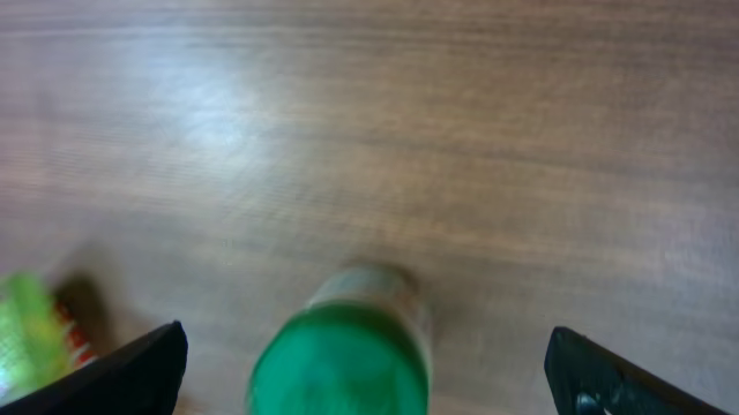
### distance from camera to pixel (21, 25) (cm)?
23.7 centimeters.

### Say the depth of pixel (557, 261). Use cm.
19.1 centimeters.

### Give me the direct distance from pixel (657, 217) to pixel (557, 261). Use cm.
5.1 centimeters.

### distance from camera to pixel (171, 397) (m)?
0.088 meters.

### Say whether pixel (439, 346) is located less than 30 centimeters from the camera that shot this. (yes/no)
Yes.

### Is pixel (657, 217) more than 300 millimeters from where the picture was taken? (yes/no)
No.

